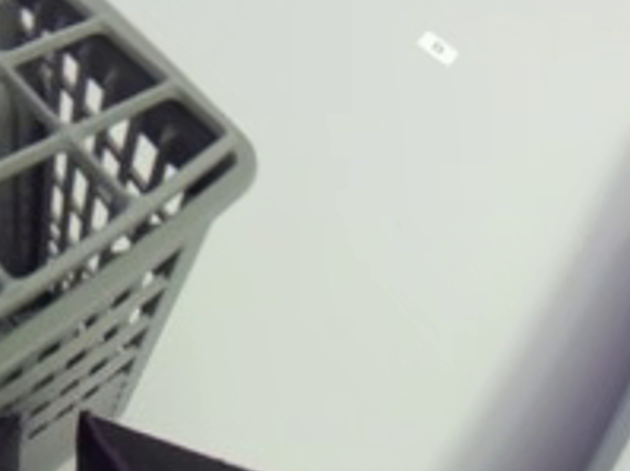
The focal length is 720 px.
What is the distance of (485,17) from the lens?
355 mm

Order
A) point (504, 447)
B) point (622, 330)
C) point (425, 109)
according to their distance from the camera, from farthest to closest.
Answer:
point (425, 109) → point (622, 330) → point (504, 447)

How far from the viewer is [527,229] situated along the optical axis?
0.285m

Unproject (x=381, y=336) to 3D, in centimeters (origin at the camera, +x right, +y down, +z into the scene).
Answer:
(2.3, 3.2, 23.6)

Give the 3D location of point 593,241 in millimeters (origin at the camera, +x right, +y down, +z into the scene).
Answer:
(122, 2, 295)

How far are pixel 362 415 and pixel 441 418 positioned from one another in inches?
1.13

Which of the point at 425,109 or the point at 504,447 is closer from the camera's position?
the point at 504,447

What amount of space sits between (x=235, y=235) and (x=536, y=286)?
0.120 metres

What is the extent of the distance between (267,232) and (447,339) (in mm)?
72

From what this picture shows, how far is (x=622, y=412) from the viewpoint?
234 millimetres

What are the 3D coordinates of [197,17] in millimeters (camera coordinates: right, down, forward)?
(-45, -91, 288)

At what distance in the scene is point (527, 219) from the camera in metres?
0.287

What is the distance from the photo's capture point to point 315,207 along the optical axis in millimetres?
254

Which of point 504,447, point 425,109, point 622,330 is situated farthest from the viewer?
point 425,109

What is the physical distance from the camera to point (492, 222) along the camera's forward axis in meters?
0.279

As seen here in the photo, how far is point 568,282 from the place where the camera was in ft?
0.910

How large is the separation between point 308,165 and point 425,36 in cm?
10.9

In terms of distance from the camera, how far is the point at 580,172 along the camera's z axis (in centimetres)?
31.5

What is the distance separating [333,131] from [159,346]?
113 millimetres

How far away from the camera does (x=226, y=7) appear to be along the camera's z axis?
297mm

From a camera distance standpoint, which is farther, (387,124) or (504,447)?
(387,124)

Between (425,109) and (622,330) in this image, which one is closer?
(622,330)

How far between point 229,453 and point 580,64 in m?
0.281
